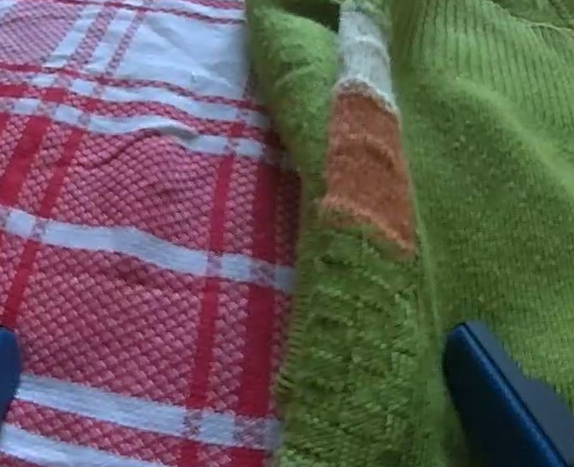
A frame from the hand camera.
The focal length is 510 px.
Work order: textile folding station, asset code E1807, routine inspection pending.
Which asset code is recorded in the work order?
E1807
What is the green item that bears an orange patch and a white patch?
It appears to be a knitted garment.
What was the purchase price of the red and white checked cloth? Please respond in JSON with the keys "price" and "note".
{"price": null, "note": "The purchase price cannot be determined from the photo."}
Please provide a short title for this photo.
Green and Checked Textiles
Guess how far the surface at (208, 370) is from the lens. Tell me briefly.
Looks like 0.102m.
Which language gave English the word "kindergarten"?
German
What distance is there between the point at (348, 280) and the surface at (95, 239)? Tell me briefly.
Approximately 0.059m.
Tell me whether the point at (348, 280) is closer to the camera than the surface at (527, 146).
Yes.
